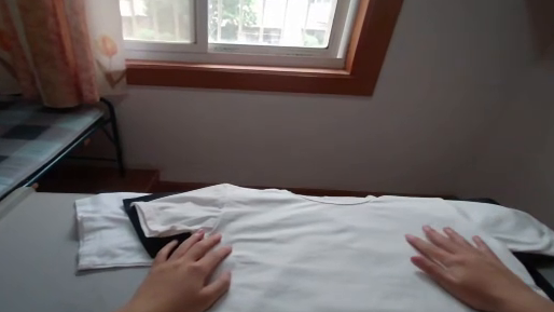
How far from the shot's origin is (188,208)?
0.52 m

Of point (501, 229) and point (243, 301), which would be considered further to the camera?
point (501, 229)

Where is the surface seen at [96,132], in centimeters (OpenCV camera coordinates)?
(-61.7, -10.6, 109.9)

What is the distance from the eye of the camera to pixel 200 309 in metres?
0.36

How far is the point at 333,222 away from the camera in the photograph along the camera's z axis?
1.737 feet

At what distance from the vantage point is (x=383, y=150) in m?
1.36

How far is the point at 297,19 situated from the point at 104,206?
675.8 centimetres

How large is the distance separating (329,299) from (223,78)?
1.00 m

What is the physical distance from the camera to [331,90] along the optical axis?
1.23 m

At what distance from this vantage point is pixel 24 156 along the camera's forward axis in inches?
31.86

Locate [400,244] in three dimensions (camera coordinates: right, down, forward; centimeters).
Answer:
(17.0, 16.3, 50.9)

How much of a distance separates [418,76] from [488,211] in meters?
0.76

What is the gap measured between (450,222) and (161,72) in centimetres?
102.8

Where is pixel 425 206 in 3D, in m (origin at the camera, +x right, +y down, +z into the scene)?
(0.242, 0.110, 0.600)

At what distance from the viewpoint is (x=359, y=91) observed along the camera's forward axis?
1235mm

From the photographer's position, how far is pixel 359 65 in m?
1.17

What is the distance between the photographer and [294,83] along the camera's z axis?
47.79 inches

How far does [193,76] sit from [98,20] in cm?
37.2

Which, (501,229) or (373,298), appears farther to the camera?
(501,229)

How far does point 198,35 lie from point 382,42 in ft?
2.04
